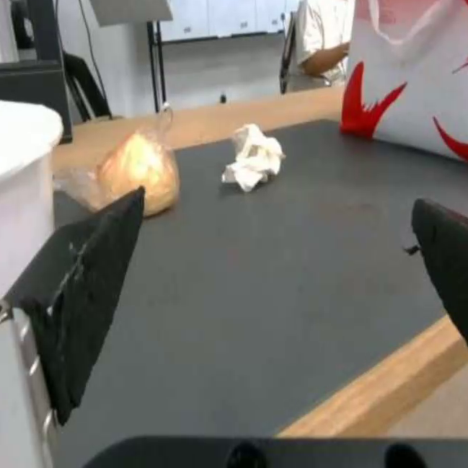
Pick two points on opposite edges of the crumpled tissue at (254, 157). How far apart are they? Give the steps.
True span ~ 6.7 cm
Endpoints: (241, 190), (264, 133)
Span in pixels = sqrt((264 - 241)**2 + (190 - 133)**2) = 61 px
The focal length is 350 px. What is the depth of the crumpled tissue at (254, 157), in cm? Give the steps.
Distance = focal length * true span / span in pixels = 350 * 6.7 / 61 = 38.4 cm
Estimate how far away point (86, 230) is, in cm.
9.8
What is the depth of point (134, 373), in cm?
18.9
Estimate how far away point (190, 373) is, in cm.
18.9
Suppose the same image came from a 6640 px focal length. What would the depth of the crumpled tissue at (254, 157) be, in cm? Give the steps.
Distance = focal length * true span / span in pixels = 6640 * 6.7 / 61 = 729.3 cm
